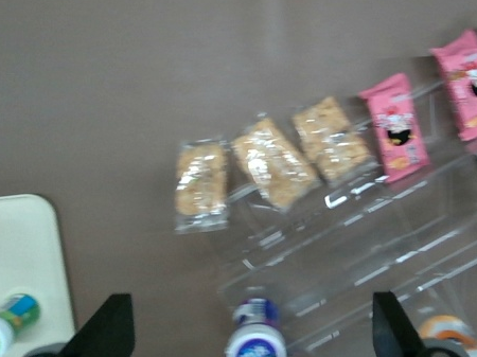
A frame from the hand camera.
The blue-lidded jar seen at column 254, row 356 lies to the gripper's left.
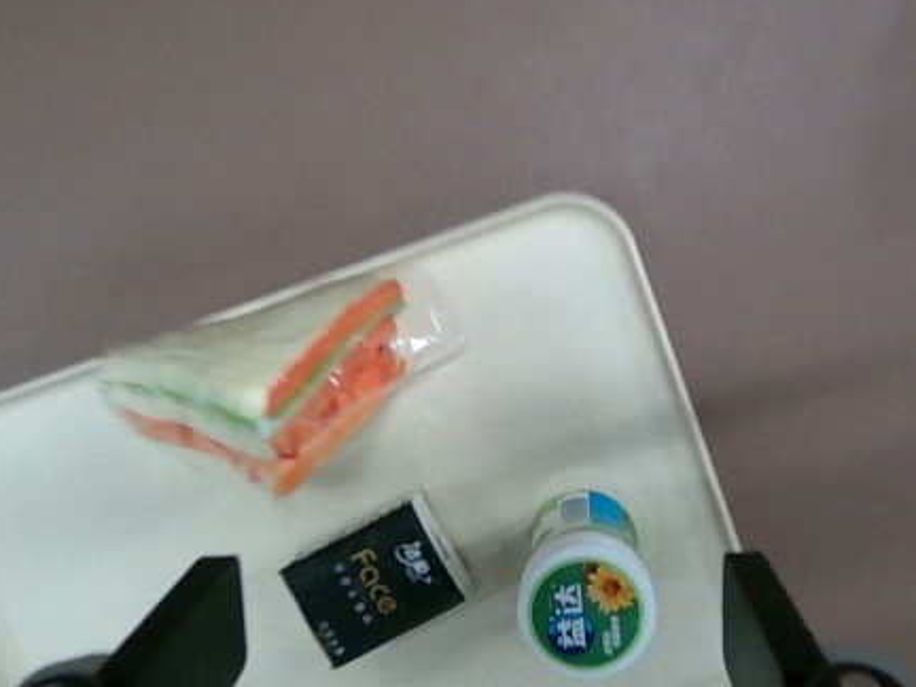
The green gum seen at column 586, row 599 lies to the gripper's right.
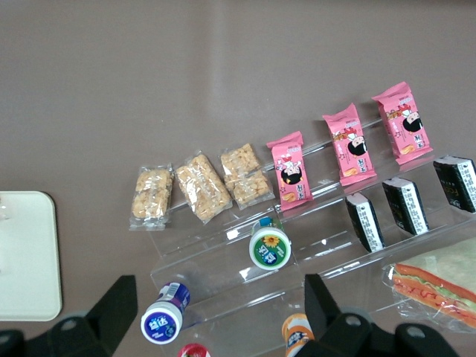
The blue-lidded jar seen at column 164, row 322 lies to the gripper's left.
